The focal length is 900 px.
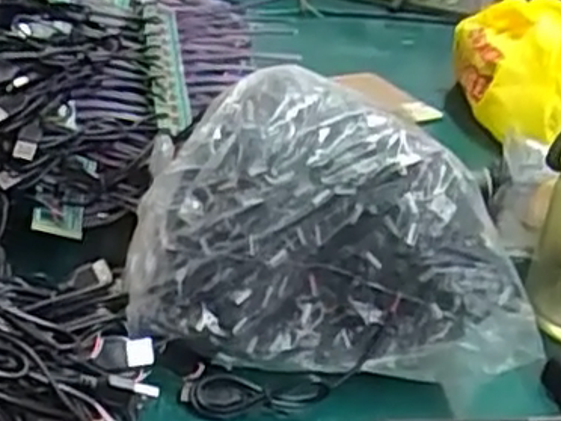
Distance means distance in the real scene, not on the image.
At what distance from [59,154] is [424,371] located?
0.266 m

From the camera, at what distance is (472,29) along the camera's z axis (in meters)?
0.923

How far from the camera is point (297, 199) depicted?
19.70 inches

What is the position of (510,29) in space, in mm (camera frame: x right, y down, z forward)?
(222, -176, 884)

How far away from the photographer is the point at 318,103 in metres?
0.533

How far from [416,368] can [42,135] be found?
0.896 feet

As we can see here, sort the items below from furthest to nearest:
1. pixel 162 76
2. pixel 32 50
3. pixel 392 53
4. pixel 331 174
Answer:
pixel 392 53 → pixel 162 76 → pixel 32 50 → pixel 331 174

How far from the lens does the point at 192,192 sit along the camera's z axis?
513 mm

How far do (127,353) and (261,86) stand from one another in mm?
183

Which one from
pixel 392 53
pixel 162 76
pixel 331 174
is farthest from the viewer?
pixel 392 53

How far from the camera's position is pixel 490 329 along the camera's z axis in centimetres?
52.1

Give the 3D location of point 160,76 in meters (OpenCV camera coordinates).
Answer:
(-0.089, -0.099, 0.659)

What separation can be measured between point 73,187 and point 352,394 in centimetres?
21.8

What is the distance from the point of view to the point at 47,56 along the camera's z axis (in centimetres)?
59.6

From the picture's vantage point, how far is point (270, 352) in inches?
20.73

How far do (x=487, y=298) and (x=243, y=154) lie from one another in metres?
0.159

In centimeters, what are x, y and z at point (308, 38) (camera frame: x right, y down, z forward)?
(3.5, -21.8, 114.0)

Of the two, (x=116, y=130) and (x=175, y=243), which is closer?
(x=175, y=243)

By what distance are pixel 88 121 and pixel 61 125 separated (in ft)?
0.064

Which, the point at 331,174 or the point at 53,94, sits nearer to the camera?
the point at 331,174

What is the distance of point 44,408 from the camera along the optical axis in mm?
410

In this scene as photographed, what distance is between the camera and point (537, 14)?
2.797 ft

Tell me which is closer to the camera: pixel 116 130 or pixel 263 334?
pixel 263 334
